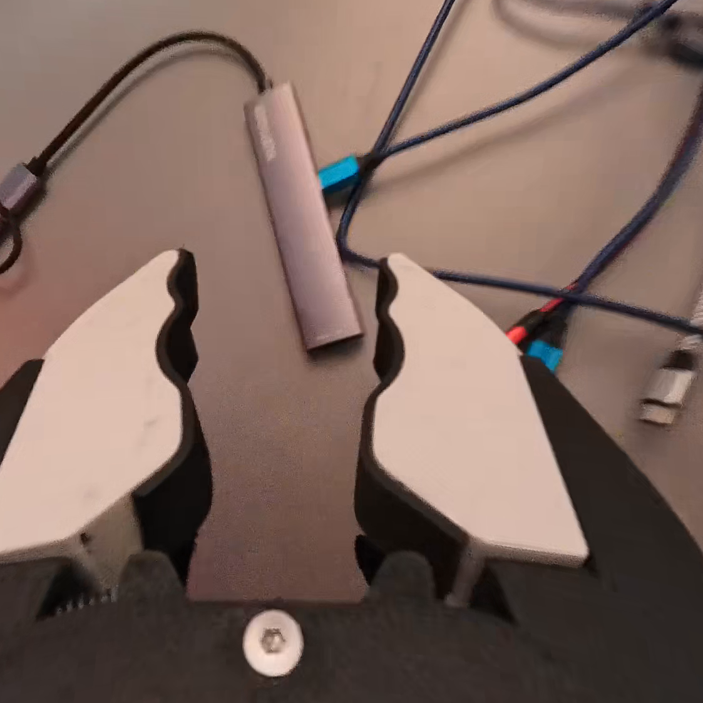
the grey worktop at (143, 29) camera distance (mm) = 207
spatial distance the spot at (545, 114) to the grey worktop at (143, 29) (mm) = 179
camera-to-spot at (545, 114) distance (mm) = 186
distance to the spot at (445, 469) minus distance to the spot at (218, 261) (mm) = -114
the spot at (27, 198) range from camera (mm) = 196
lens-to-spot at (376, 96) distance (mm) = 193
